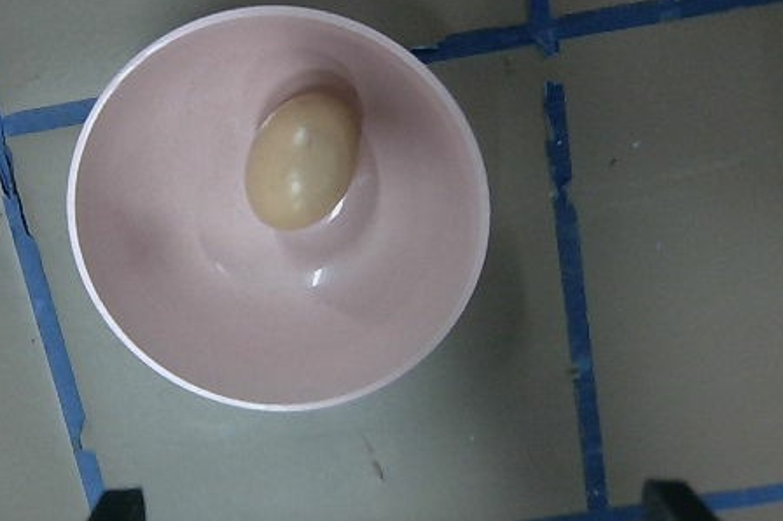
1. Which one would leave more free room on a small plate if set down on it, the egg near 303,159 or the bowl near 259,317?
The egg
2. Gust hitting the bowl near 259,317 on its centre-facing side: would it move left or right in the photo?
Left
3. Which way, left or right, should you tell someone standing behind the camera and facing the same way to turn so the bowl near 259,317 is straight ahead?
Left
